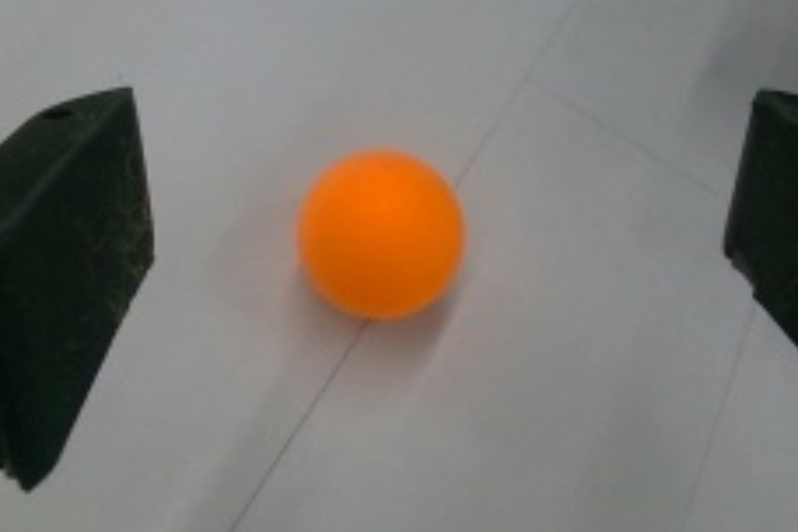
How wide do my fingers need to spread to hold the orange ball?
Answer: 39 mm
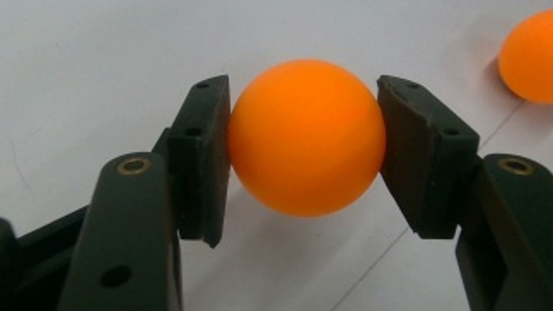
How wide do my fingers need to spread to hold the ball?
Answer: 40 mm
